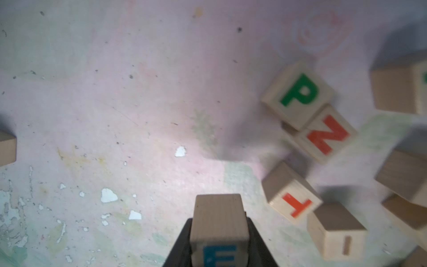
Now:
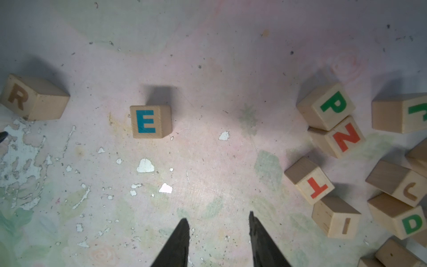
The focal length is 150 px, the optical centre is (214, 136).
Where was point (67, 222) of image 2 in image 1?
[57, 254]
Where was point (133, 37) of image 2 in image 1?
[51, 60]
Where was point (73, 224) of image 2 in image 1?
[62, 256]
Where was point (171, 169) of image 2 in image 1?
[134, 196]
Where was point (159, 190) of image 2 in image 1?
[129, 218]
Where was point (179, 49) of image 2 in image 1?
[103, 62]
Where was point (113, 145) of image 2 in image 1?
[72, 179]
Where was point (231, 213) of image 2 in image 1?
hidden
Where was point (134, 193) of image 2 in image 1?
[106, 223]
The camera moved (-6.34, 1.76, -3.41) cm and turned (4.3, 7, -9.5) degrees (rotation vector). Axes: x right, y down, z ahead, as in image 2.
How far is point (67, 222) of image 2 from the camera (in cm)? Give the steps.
In image 1: (57, 254)
Lens distortion: small, but non-square pixels can throw off triangulation
Depth by eye ≈ 19.5 cm
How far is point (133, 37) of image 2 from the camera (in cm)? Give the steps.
In image 1: (51, 60)
Lens distortion: small, but non-square pixels can throw off triangulation
Depth by eye ≈ 15.3 cm
